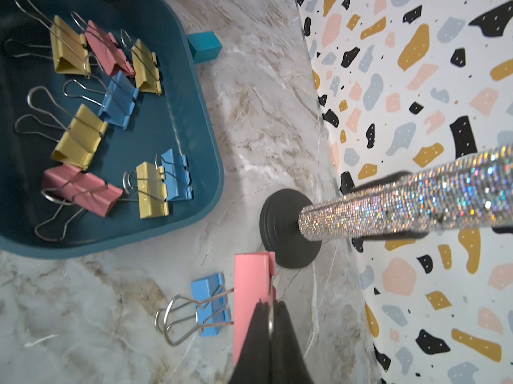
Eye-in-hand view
**Question:** If an outpainting tool extended the scene outward past the pink clip at (97, 200), away from the blue clip at (174, 164), which border would grow, left or right?
Options: right | left
**Answer:** left

**Question:** Packing a shelf left to right in the order shown in the photo, does the pink clip at (97, 200) go in before or after the blue clip at (174, 164)?
Options: before | after
**Answer:** before

